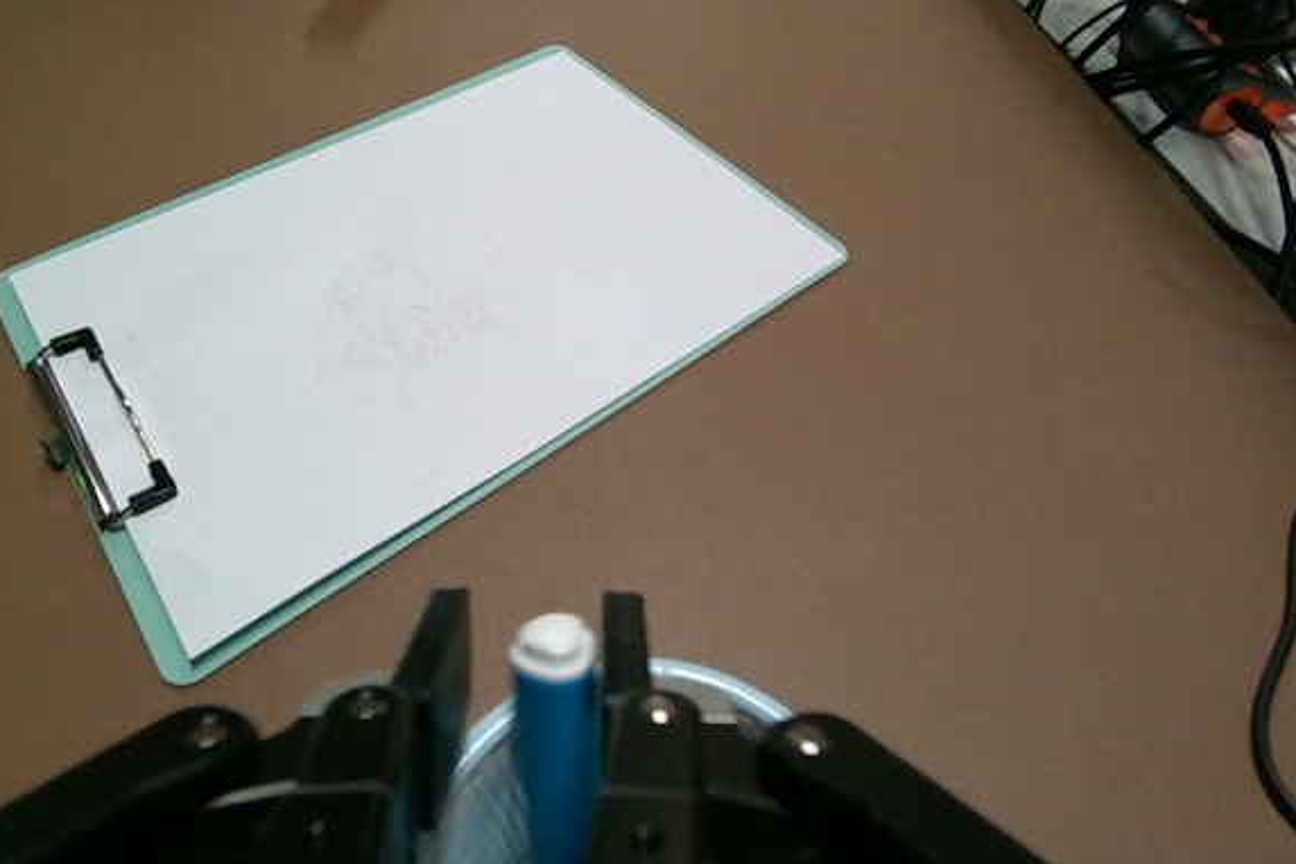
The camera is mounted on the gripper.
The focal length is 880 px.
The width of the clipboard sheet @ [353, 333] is 0.279 m.
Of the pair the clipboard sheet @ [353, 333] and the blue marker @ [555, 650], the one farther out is the clipboard sheet.
